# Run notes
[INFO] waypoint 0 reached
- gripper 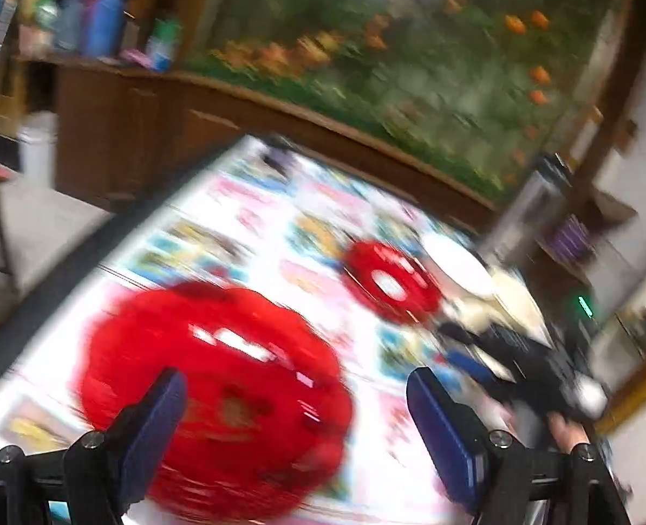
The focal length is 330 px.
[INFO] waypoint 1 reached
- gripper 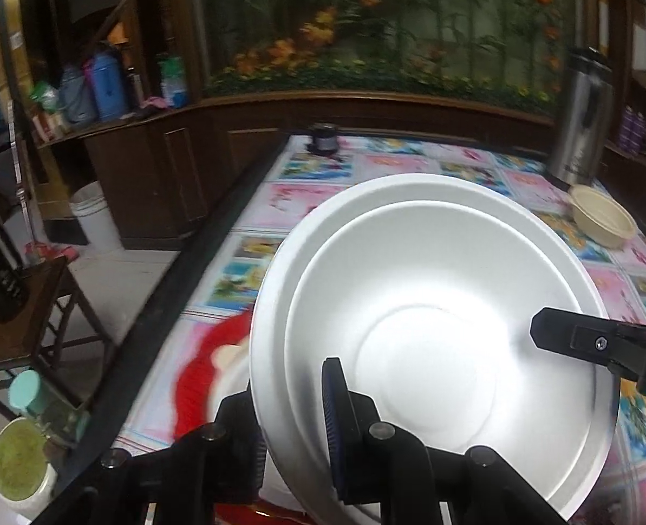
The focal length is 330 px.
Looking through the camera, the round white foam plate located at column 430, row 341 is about 0.15 m away.
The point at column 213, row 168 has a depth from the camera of 1.44 m.
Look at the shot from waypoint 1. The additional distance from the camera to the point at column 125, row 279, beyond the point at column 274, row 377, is 1.33 m.
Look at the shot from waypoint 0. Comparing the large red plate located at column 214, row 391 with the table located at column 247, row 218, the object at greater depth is the table.
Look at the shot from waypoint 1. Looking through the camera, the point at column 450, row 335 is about 0.15 m away.
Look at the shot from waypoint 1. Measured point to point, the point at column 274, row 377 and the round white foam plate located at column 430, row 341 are 0.09 m apart.
